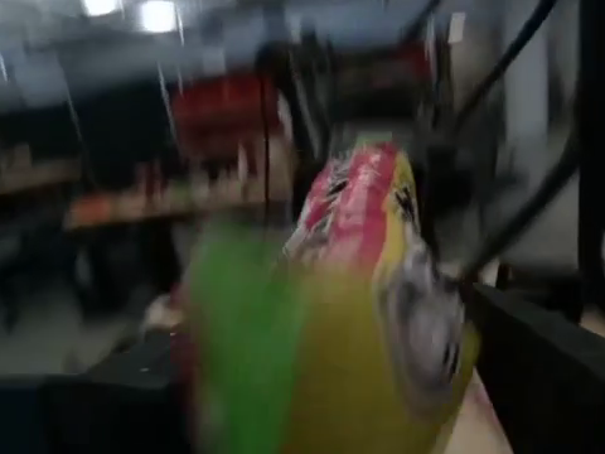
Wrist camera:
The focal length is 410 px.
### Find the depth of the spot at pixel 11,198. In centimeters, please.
Depth: 330.9 cm.

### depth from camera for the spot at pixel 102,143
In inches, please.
Roughly 142.2 in from the viewpoint.

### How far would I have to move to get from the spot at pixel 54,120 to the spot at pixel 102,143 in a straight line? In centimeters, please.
It comes to 41.7 cm.

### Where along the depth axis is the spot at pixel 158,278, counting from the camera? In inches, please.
116.2 in.

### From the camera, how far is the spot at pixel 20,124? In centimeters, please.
I'd estimate 355.4 cm.

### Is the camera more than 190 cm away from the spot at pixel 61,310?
yes

